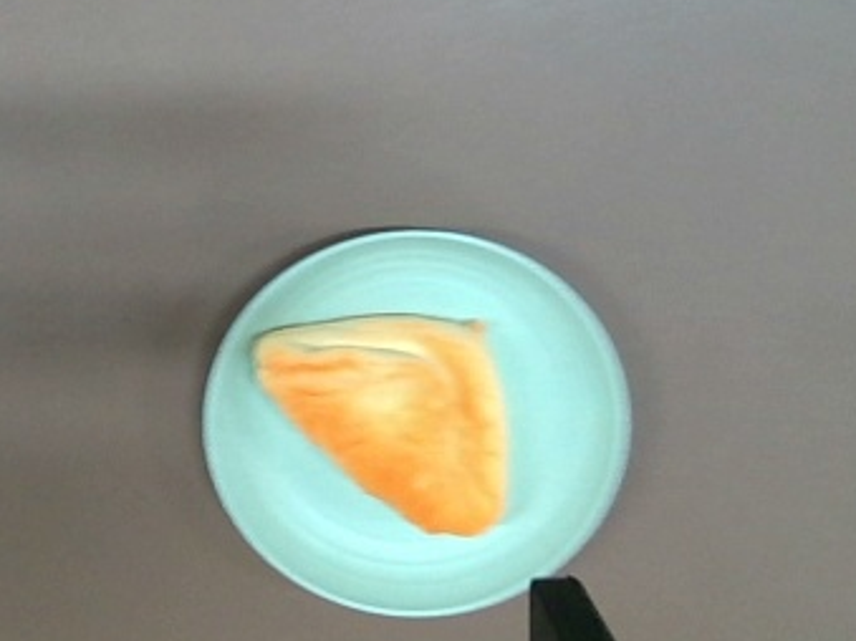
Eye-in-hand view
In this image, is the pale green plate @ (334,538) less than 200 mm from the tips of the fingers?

no

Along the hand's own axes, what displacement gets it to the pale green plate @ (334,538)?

18 mm right / 137 mm down / 321 mm forward

